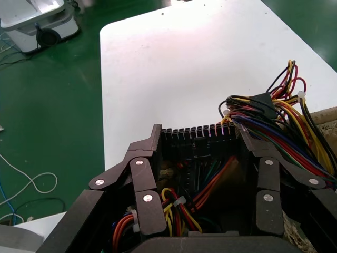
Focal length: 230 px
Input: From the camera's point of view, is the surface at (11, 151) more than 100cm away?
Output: Yes
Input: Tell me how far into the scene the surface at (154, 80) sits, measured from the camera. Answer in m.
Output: 0.660m
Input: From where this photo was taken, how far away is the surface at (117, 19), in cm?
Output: 247.0cm
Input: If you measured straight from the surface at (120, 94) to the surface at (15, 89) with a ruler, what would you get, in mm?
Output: 1905mm
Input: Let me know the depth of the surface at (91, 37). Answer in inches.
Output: 93.2in
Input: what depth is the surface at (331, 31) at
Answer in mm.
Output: 1632mm
